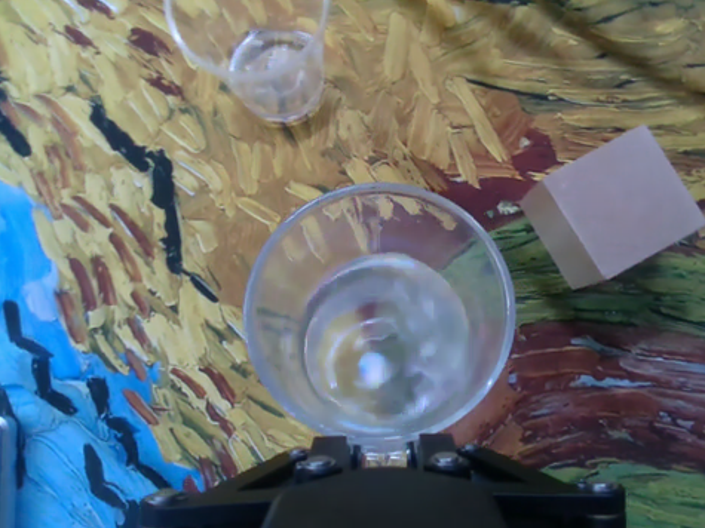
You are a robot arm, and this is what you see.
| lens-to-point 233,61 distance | 15.7 inches. |
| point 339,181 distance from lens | 15.4 inches. |
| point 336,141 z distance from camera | 15.5 inches. |
